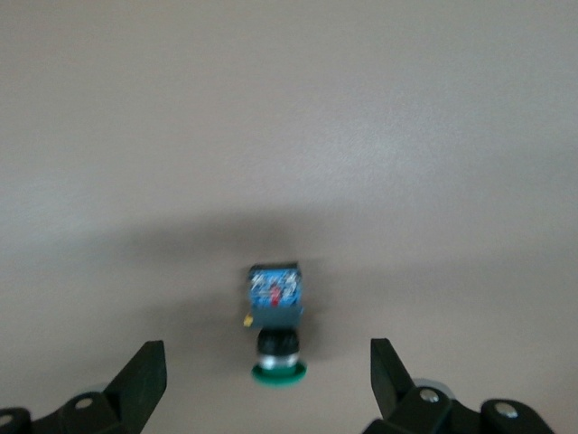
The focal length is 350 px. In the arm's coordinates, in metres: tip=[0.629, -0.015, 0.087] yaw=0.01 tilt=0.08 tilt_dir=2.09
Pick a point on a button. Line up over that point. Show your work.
Button: pixel (275, 326)
Going straight down, the gripper lands at: (277, 305)
Offset right in the image ≈ -0.002 m
Offset up in the image ≈ -0.015 m
Image right, in the arm's axes = (cos(yaw), sin(yaw)) = (cos(0.01), sin(0.01)) = (1.000, 0.010)
Image up, in the arm's axes = (-sin(yaw), cos(yaw)) = (-0.010, 1.000)
Move = offset right * image right + offset up * image up = -0.002 * (1.000, 0.010) + (-0.015) * (-0.010, 1.000) = (-0.002, -0.015) m
Goal = tip + move = (0.629, -0.015) + (-0.002, -0.015) = (0.627, -0.030) m
Distance to move = sqrt((-0.002)^2 + (-0.015)^2) = 0.015 m
Lined up before moving (within 0.02 m)? 0.015 < 0.02, so yes
